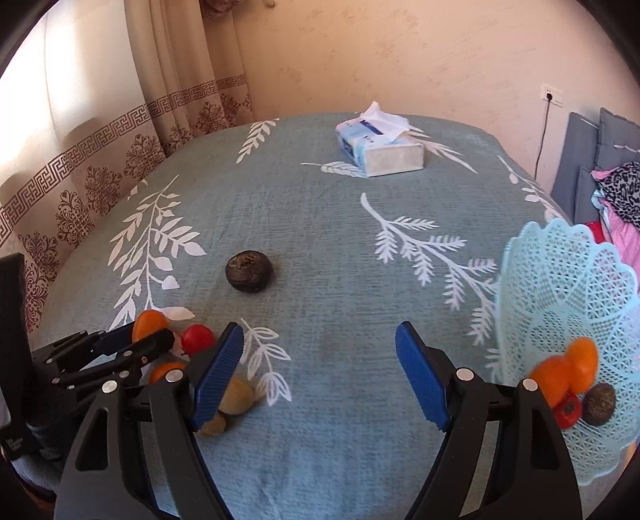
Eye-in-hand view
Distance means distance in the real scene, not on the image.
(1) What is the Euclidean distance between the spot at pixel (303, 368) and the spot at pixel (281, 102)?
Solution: ~1130 mm
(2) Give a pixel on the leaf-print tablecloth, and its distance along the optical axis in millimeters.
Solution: (320, 240), 242 mm
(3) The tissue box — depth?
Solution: ~280 mm
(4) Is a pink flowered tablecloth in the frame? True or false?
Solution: false
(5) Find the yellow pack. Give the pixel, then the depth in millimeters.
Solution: not in the image
